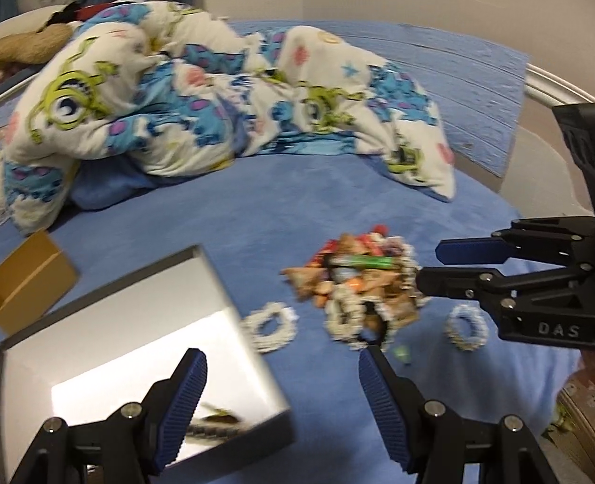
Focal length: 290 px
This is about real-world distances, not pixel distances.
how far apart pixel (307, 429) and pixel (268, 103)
Looks like 29.5 inches.
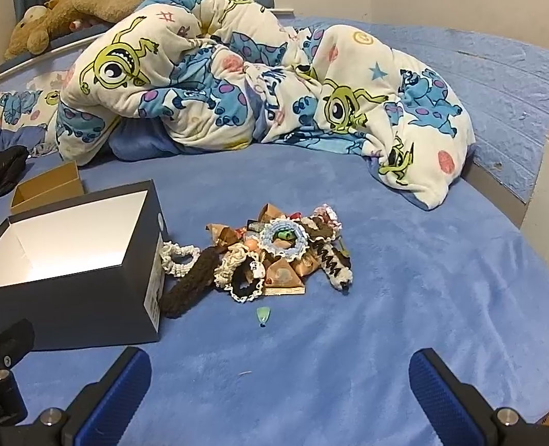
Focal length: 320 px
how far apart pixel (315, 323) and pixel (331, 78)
Looks like 28.4 inches.
